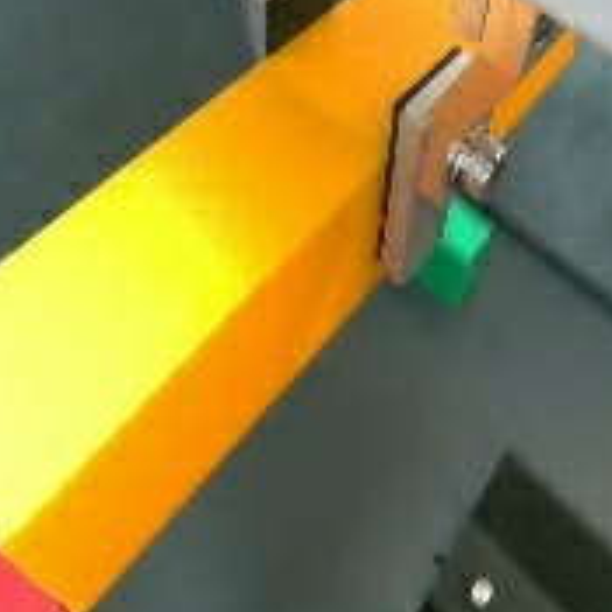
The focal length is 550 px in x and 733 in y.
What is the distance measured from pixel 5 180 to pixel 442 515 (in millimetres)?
324

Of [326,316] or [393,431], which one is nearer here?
[326,316]

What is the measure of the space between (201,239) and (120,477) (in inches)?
1.55

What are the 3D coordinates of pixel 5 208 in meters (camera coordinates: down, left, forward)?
(-0.048, 0.198, 0.359)

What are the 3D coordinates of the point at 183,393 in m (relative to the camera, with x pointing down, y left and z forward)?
(0.013, 0.024, 0.108)

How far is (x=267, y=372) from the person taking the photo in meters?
0.131

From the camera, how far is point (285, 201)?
12.1cm

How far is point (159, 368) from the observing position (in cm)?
10.2

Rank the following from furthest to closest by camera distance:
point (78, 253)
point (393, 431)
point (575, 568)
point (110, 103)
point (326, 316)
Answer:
point (110, 103) > point (393, 431) > point (575, 568) > point (326, 316) > point (78, 253)

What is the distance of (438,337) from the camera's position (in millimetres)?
392

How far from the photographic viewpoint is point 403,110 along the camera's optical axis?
11.7cm

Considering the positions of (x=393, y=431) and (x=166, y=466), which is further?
(x=393, y=431)

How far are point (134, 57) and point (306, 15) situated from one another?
0.294 meters

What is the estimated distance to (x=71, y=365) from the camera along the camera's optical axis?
0.103m

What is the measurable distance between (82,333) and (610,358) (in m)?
0.384

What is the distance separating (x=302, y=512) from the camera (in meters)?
0.338

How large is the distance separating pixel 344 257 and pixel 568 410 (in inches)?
11.61

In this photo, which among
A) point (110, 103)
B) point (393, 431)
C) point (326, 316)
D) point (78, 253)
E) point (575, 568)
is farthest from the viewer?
point (110, 103)

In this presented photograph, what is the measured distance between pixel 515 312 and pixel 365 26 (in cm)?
29.2

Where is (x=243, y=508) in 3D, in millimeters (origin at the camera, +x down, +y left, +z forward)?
(94, 39, 338)

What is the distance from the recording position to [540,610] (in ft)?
1.010

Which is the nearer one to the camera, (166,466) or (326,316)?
(166,466)

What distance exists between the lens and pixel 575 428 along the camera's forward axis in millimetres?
363
